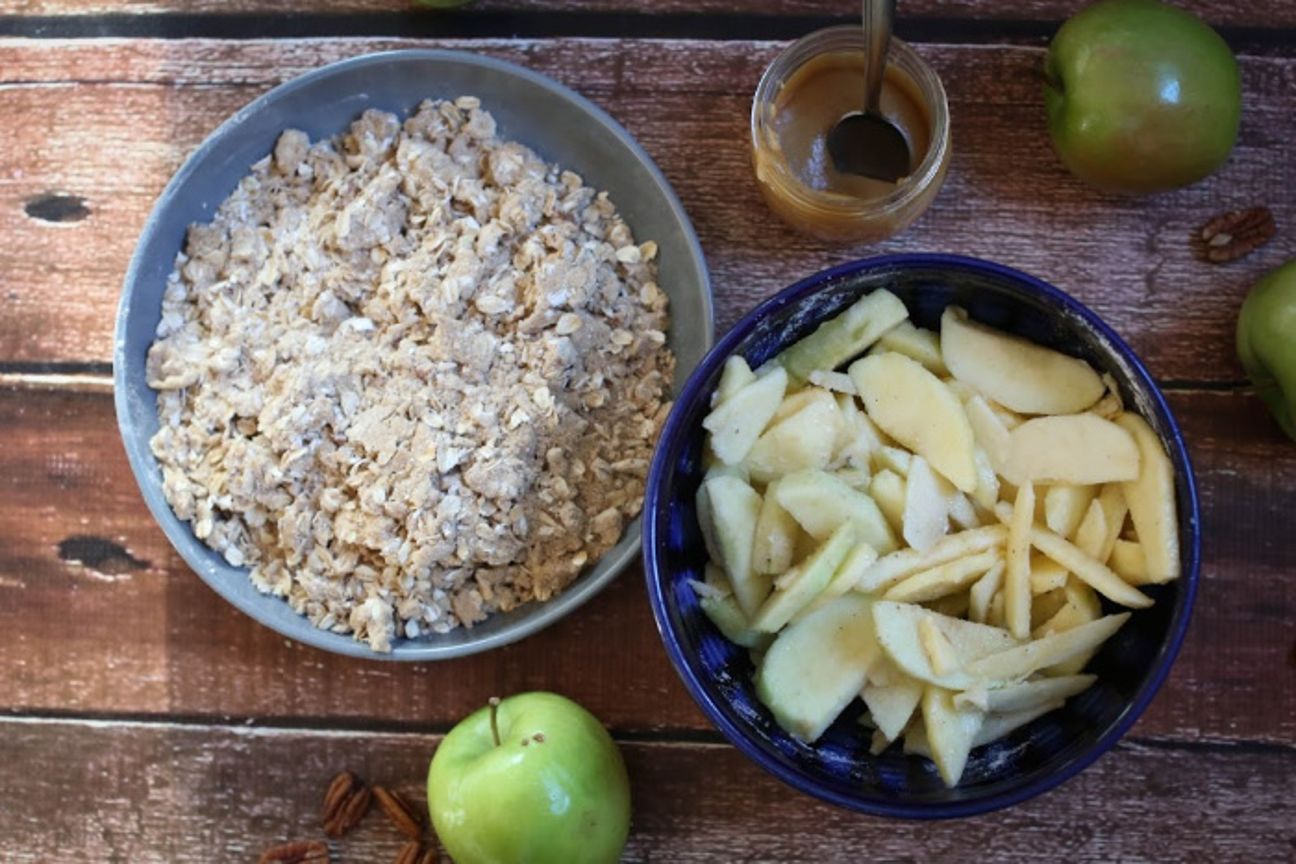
(1) Calculate the distance from the blue ceramic bowl at (848, 739) to the surface at (295, 239). Report lengths in meters. Digits only.
Solution: 0.278
(2) Calculate the distance from the pecan half at (1233, 235) to the glass jar at (815, 113). Report lengths in meters. Digits only.
Solution: 0.169
(3) Calculate the distance from the surface at (21, 39) to the gray ceramic bowl at (324, 117). Report lengths in meters. Digits only.
Solution: 0.141
